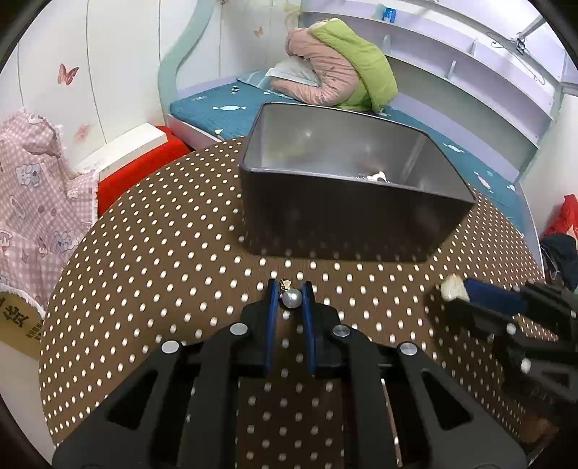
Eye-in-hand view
**Question:** camera to the pearl pendant at [291, 298] distance pls
I need it in cm.
**Answer:** about 12.2 centimetres

**Question:** Is the spot at pixel [394, 211] farther from the camera than the dotted cloth at [145, 252]?
**Answer:** no

**Question:** Which of the spot at pixel [172, 170] and the spot at pixel [230, 60] is the camera farther from?
**Answer:** the spot at pixel [230, 60]

**Question:** Where along the depth axis is the tin at [346, 217], counting from the camera? I need it in cm.
**Answer:** about 11.4 centimetres

**Question:** Range to the spot at pixel [361, 295]? I need it in cm.
**Answer:** about 13.3 centimetres

**Question:** In terms of depth, which comes first from the camera: the spot at pixel [466, 248] or the spot at pixel [251, 132]?
**Answer:** the spot at pixel [251, 132]

**Question:** How far does the spot at pixel [304, 281] lie from the point of view of this shot? I need it in cm.
**Answer:** about 13.6 centimetres

